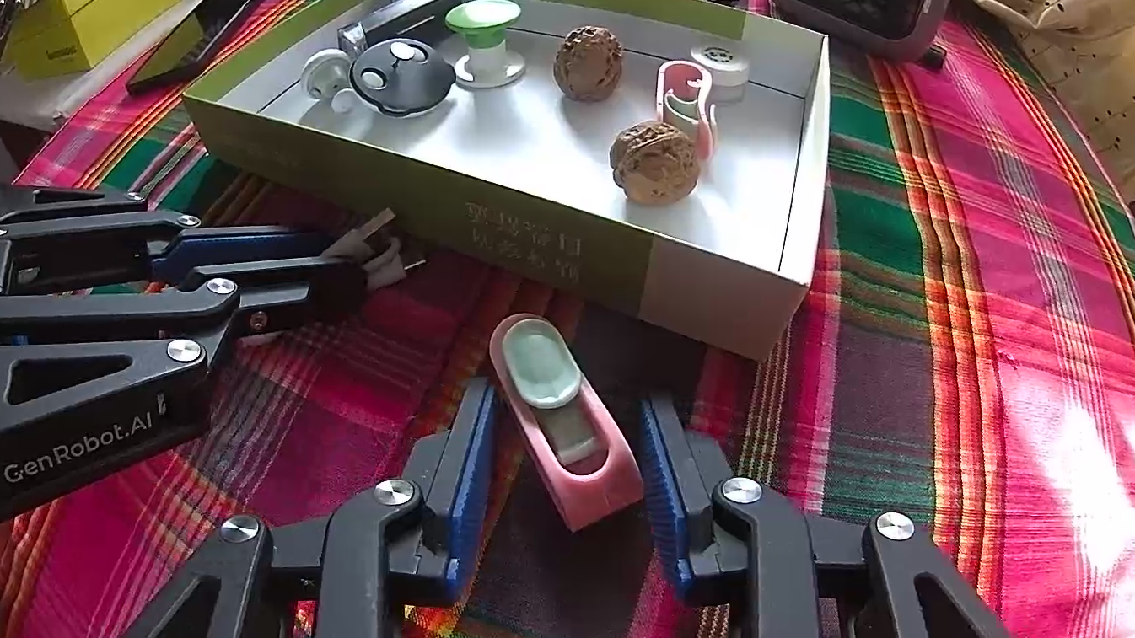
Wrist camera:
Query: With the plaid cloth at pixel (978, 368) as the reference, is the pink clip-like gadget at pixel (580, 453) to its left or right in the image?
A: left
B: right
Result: A
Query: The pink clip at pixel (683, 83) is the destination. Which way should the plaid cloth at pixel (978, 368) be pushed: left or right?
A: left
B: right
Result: A
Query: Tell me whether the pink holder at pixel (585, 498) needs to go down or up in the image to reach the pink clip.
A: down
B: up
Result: B
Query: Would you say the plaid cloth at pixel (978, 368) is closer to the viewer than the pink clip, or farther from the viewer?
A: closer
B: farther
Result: A
